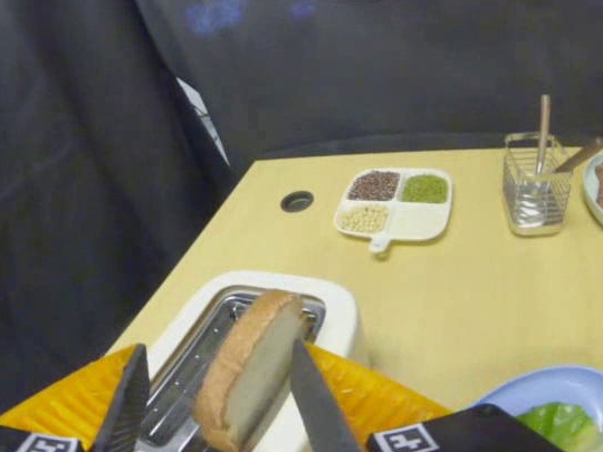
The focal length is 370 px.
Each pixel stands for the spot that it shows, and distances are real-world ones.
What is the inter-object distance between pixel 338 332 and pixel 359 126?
26.13 inches

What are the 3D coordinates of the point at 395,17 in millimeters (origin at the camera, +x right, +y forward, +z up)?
(206, 579, 444)

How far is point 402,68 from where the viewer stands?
65.4cm

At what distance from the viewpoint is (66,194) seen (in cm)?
54.4

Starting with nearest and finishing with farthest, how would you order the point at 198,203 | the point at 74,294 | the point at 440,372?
the point at 440,372 → the point at 74,294 → the point at 198,203

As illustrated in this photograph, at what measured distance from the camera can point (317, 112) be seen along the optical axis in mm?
773

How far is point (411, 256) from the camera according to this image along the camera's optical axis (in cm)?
46.8

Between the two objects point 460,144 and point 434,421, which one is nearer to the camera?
point 434,421

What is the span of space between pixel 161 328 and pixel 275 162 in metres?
0.487

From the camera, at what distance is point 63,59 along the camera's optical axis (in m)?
0.497

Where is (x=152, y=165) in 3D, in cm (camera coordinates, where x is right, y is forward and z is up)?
(-30.5, 70.1, 14.3)

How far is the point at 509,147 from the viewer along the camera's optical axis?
454 millimetres

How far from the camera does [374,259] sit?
0.480m

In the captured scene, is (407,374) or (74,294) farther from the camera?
(74,294)

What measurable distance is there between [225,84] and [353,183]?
416mm

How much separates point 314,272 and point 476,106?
51.9 centimetres

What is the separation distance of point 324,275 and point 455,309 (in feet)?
0.588

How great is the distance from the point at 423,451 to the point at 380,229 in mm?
445

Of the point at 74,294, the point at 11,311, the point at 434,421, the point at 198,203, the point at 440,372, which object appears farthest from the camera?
the point at 198,203

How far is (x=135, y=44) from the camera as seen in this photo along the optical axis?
624mm

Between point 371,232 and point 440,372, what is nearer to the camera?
point 440,372

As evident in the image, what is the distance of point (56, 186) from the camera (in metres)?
0.526

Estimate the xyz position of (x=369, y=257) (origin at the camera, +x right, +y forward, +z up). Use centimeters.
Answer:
(9.2, 48.6, -4.8)
